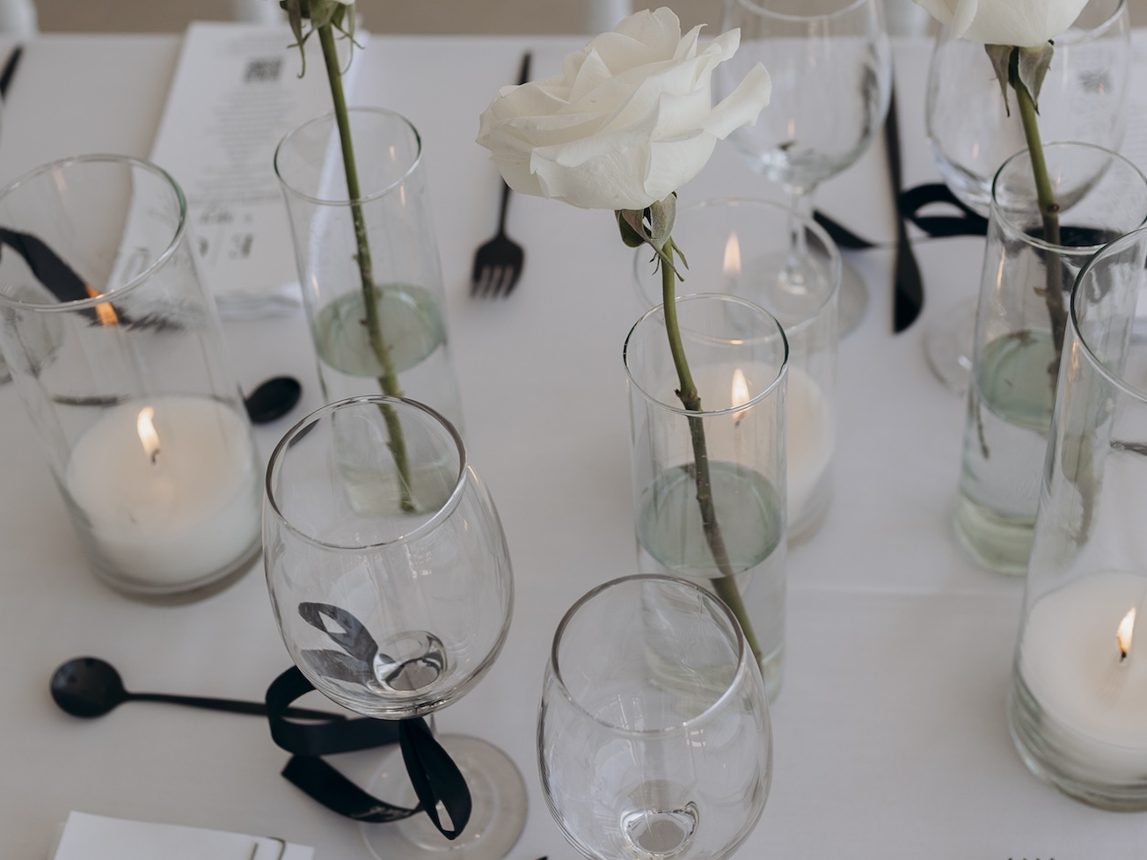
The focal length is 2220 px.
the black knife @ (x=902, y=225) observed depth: 94.3 cm.
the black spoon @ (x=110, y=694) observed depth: 80.1 cm.
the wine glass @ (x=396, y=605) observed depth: 69.5 cm.
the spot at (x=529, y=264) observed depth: 95.6 cm.
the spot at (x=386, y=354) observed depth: 82.4 cm.
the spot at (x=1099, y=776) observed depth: 73.1 cm.
